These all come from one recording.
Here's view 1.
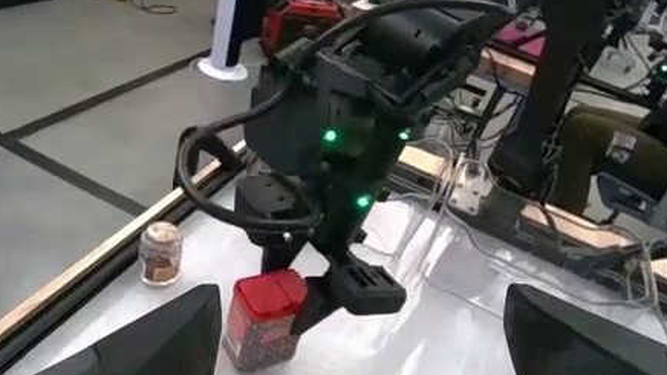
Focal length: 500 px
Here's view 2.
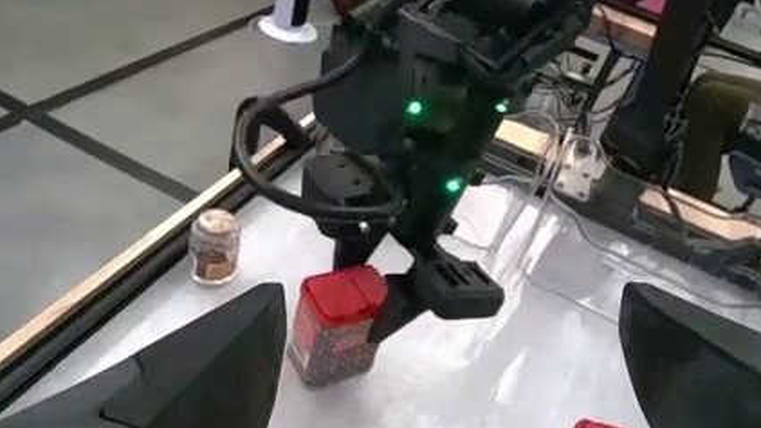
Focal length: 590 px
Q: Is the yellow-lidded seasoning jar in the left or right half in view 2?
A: left
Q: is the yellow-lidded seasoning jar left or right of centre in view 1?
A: left
